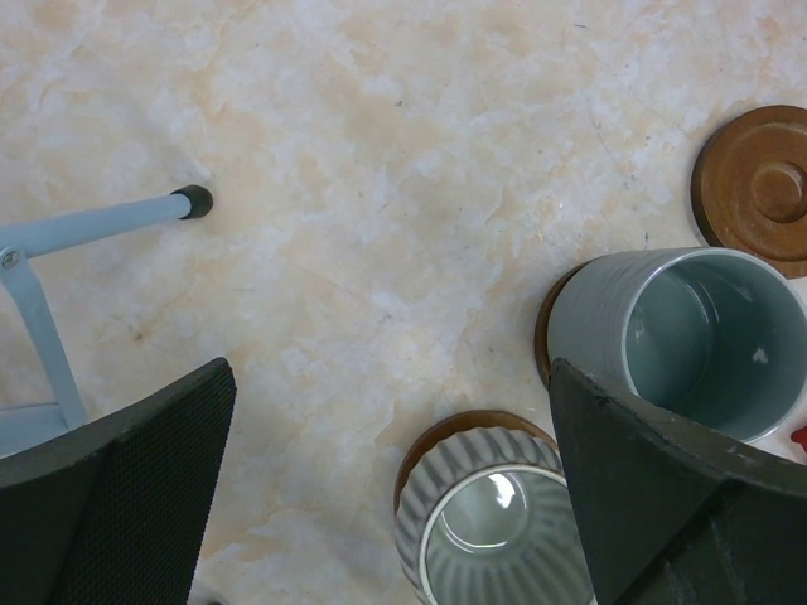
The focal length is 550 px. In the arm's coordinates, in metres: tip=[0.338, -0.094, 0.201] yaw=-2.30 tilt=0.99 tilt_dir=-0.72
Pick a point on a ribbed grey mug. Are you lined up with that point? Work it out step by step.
Ribbed grey mug: at (681, 322)
Spot straight below the gripper: (393, 371)
Offset right in the image ≈ 0.171 m
Offset up in the image ≈ 0.031 m
Image right, in the arm's axes = (cos(yaw), sin(yaw)) = (cos(-2.30), sin(-2.30)) = (-0.666, -0.746)
Image up, in the arm's axes = (-sin(yaw), cos(yaw)) = (0.746, -0.666)
Move = offset right * image right + offset up * image up = 0.171 * (-0.666, -0.746) + 0.031 * (0.746, -0.666) = (-0.091, -0.148) m
Target = tip + move = (0.338, -0.094) + (-0.091, -0.148) = (0.247, -0.242) m
Distance to move = sqrt((-0.091)^2 + (-0.148)^2) = 0.174 m
Lined up (within 0.02 m)? 0.174 >= 0.02, so no
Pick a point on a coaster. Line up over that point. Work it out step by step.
Coaster: at (781, 183)
Spot straight below the gripper: (393, 371)
Offset right in the image ≈ 0.244 m
Offset up in the image ≈ 0.119 m
Image right, in the arm's axes = (cos(yaw), sin(yaw)) = (cos(-2.30), sin(-2.30)) = (-0.666, -0.746)
Image up, in the arm's axes = (-sin(yaw), cos(yaw)) = (0.746, -0.666)
Move = offset right * image right + offset up * image up = 0.244 * (-0.666, -0.746) + 0.119 * (0.746, -0.666) = (-0.074, -0.261) m
Target = tip + move = (0.338, -0.094) + (-0.074, -0.261) = (0.264, -0.355) m
Distance to move = sqrt((-0.074)^2 + (-0.261)^2) = 0.271 m
Already lined up (within 0.02 m)? 0.271 >= 0.02, so no
